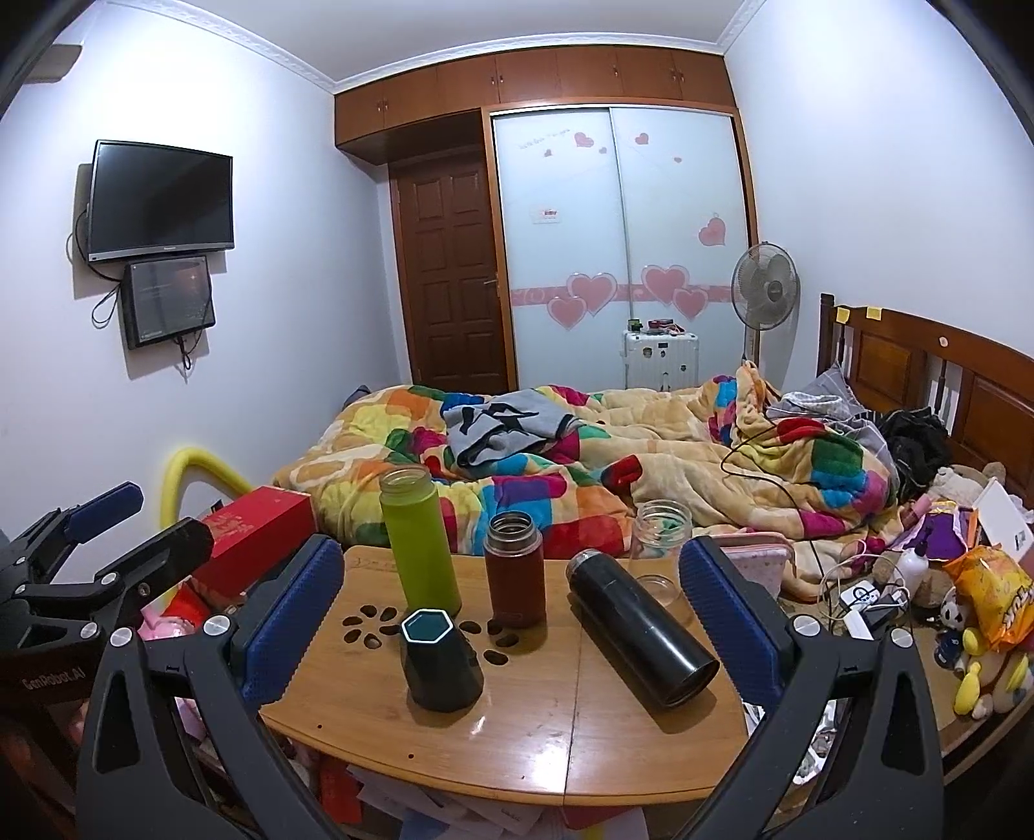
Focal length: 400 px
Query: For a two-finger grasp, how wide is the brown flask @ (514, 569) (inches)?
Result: roughly 2.3 in
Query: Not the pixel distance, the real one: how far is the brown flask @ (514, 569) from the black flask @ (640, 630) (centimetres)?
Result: Estimated: 13.8 cm.
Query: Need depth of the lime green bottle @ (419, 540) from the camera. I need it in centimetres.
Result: 39.0 cm, roughly.
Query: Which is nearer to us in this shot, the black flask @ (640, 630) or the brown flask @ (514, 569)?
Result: Going with the black flask.
